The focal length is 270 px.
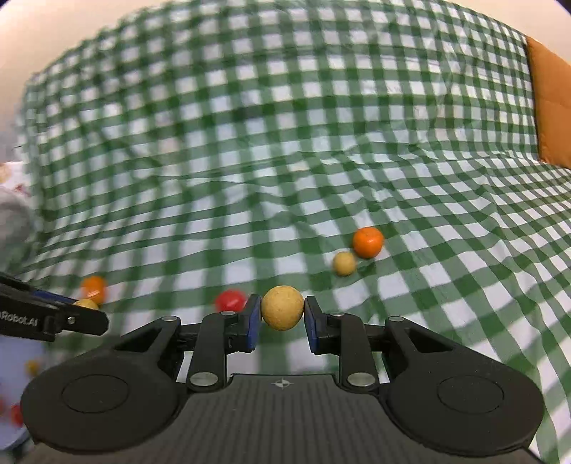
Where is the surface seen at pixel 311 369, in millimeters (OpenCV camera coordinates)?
(23, 108, 204)

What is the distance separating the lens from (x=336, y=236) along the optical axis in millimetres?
337

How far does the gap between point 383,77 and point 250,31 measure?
28.8 cm

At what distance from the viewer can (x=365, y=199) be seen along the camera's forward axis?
387 mm

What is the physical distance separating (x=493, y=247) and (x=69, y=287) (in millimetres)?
606

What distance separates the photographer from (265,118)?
0.486m

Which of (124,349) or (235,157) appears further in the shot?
(235,157)

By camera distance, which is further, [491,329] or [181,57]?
[181,57]

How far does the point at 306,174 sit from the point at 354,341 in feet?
1.328

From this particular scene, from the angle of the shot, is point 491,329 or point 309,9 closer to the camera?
point 491,329

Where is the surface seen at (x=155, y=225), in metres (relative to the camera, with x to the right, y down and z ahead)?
(-0.211, -0.024, 0.405)

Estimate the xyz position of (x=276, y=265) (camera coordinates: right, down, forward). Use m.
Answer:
(-0.008, 0.029, 0.308)

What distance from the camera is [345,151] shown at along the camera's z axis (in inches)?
19.63

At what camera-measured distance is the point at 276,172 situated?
46.9 centimetres

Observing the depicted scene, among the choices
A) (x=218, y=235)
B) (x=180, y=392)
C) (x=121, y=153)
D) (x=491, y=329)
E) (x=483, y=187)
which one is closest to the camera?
(x=180, y=392)

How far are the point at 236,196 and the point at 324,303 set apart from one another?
0.808 feet

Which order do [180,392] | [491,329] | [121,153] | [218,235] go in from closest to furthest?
1. [180,392]
2. [491,329]
3. [218,235]
4. [121,153]

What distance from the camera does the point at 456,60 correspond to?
16.95 inches

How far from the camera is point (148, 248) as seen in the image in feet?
1.176

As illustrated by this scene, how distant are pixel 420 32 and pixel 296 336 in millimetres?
657

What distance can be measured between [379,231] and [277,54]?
1.299ft

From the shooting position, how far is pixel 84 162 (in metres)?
0.458

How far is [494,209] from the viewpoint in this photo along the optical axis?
34.2 centimetres
